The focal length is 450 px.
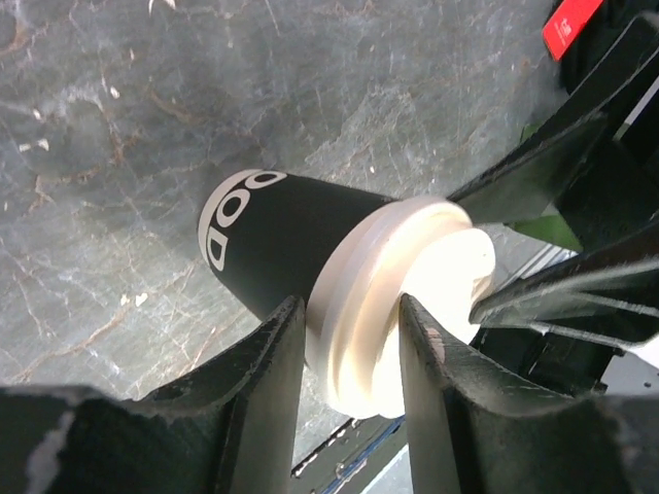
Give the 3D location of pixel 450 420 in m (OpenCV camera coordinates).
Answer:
(0.018, 0.026, 0.066)

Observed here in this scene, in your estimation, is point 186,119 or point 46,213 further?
point 186,119

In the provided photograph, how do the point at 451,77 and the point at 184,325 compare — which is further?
the point at 451,77

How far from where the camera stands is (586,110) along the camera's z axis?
0.184 meters

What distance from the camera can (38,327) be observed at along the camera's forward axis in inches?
7.29

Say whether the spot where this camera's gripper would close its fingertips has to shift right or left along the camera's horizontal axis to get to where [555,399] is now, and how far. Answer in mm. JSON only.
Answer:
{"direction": "right", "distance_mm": 27}

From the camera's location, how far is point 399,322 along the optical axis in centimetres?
14.0

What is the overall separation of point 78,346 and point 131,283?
0.111 ft

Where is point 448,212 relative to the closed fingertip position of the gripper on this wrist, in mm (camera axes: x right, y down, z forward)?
(34, -31, 0)

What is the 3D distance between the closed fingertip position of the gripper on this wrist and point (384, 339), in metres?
0.017

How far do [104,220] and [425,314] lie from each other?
0.140 meters

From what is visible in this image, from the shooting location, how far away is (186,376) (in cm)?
8.6

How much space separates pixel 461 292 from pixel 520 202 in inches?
2.97

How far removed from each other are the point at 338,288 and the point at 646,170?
0.495 feet

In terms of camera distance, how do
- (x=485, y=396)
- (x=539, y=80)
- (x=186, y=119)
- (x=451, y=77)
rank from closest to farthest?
(x=485, y=396) → (x=186, y=119) → (x=451, y=77) → (x=539, y=80)

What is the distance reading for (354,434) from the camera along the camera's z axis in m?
0.409

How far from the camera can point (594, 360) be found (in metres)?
0.437

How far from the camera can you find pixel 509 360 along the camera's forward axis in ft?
1.623

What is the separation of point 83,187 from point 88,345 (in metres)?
0.072

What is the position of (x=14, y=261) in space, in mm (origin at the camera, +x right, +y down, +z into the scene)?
(-116, 6, 171)

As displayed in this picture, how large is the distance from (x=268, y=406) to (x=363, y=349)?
5.8 centimetres

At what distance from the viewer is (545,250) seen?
63.0 centimetres

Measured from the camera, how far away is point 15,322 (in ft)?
0.586

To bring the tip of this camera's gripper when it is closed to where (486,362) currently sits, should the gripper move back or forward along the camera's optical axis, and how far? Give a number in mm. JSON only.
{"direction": "back", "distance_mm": 60}

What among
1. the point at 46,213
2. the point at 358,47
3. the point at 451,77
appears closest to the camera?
the point at 46,213

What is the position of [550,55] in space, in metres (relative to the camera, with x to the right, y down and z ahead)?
(0.219, -0.190, 0.427)

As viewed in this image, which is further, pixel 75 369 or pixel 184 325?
pixel 184 325
